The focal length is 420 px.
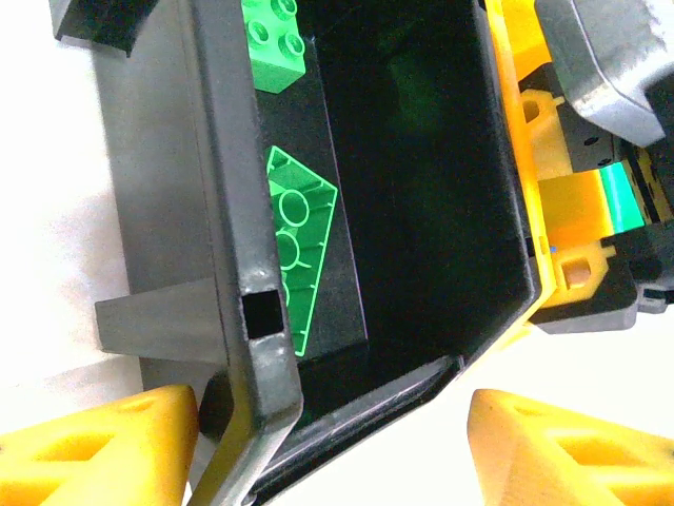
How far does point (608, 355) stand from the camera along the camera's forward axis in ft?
1.502

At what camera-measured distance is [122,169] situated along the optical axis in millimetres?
117

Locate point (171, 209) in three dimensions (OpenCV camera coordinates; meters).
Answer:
(-0.035, -0.010, 0.090)

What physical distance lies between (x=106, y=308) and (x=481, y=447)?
0.326 ft

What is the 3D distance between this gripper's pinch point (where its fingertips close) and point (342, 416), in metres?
0.031

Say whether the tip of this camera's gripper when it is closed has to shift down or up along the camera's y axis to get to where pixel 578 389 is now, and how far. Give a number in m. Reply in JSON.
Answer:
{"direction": "down", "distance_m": 0.089}

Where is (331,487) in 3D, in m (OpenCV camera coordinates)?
(0.000, 0.094, 0.167)

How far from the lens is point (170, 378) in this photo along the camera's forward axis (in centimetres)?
9.8

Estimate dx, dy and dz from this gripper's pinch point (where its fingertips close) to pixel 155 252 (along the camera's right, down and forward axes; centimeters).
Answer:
(-4.4, -3.5, 0.7)

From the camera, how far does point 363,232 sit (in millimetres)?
195

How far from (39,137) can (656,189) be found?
19.4cm

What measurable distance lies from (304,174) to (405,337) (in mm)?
84

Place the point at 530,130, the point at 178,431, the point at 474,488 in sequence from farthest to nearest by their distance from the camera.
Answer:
the point at 474,488 > the point at 530,130 > the point at 178,431

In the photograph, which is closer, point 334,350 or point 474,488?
point 334,350

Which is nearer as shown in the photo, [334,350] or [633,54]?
[633,54]

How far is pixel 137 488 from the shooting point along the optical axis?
67mm

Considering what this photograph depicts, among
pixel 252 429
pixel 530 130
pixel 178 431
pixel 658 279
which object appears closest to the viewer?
pixel 252 429

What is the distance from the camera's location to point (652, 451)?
2.52 inches

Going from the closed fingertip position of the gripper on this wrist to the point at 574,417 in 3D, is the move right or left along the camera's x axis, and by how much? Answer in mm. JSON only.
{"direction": "right", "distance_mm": 44}

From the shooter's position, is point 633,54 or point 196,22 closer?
point 196,22

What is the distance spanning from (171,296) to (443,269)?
0.117m

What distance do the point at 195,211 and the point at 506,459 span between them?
0.243 ft

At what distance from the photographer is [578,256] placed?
0.502 feet

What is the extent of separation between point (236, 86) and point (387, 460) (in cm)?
18.0

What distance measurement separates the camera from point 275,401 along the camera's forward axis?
63 mm

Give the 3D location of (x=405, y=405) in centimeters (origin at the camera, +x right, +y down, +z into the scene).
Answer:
(2.7, 5.3, 14.7)

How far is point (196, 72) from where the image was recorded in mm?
65
